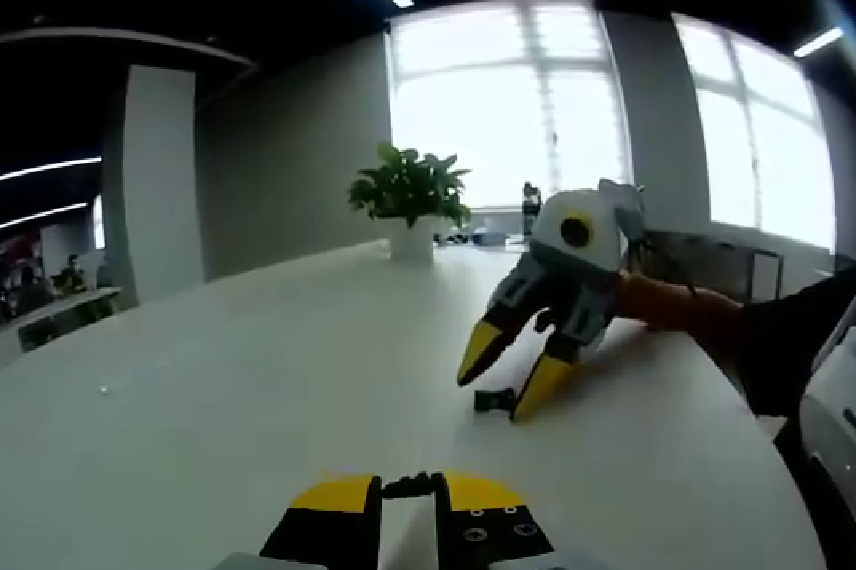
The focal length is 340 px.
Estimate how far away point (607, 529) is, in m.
0.109
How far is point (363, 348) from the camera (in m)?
0.366
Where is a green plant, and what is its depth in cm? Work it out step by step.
Location: (411, 187)
Opposite edges: (362, 177), (460, 196)
Size in the image = √((460 − 362)² + (196 − 177)²) = 100 px
Actual size ≈ 33.0 cm
Depth = focal length × actual size ÷ size in the image = 340 × 33.0 ÷ 100 = 112.2 cm
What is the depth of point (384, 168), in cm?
105.7
